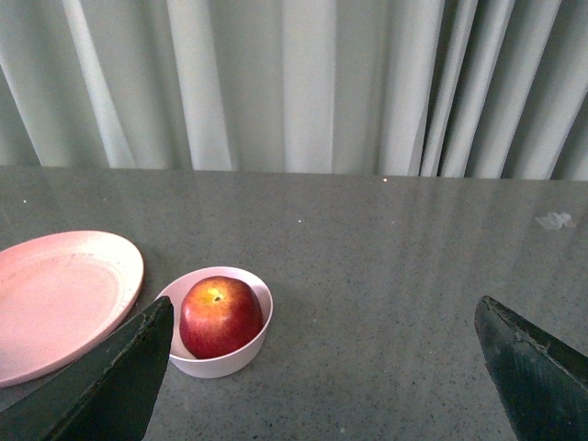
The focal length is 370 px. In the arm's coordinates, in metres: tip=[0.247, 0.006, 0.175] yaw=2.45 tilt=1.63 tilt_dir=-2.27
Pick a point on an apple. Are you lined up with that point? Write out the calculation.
Apple: pixel (221, 319)
Going straight down, the gripper lands: below the image
Gap right in the image ≈ -0.080 m
Gap up in the image ≈ 0.182 m
Image right, in the arm's axes = (cos(yaw), sin(yaw)) = (cos(2.45), sin(2.45)) = (-0.770, 0.638)
Image up, in the arm's axes = (-sin(yaw), cos(yaw)) = (-0.638, -0.770)
Move = gap right × image right + gap up × image up = -0.080 × (-0.770, 0.638) + 0.182 × (-0.638, -0.770) = (-0.055, -0.191) m
Goal = tip + move = (0.247, 0.006) + (-0.055, -0.191) = (0.192, -0.185) m
Distance to move = √((-0.055)² + (-0.191)²) = 0.199 m
Lined up (within 0.02 m)? 0.199 ≥ 0.02, so no
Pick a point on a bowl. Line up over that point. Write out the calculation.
Bowl: pixel (221, 367)
Going straight down, the gripper lands: below the image
Gap right in the image ≈ -0.083 m
Gap up in the image ≈ 0.164 m
Image right, in the arm's axes = (cos(yaw), sin(yaw)) = (cos(2.45), sin(2.45)) = (-0.770, 0.638)
Image up, in the arm's axes = (-sin(yaw), cos(yaw)) = (-0.638, -0.770)
Move = gap right × image right + gap up × image up = -0.083 × (-0.770, 0.638) + 0.164 × (-0.638, -0.770) = (-0.041, -0.179) m
Goal = tip + move = (0.247, 0.006) + (-0.041, -0.179) = (0.206, -0.173) m
Distance to move = √((-0.041)² + (-0.179)²) = 0.184 m
Already lined up (within 0.02 m)? 0.184 ≥ 0.02, so no
